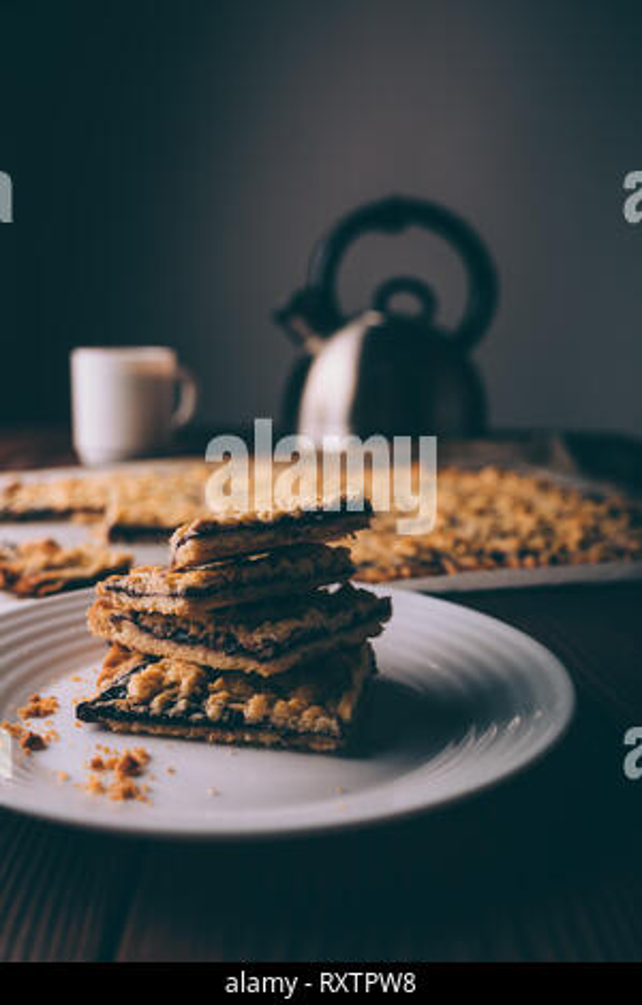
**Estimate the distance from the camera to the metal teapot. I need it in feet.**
4.3 feet

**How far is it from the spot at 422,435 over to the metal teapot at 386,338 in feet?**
0.3 feet

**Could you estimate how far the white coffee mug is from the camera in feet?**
4.2 feet

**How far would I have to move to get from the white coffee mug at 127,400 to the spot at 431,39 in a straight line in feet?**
2.2 feet

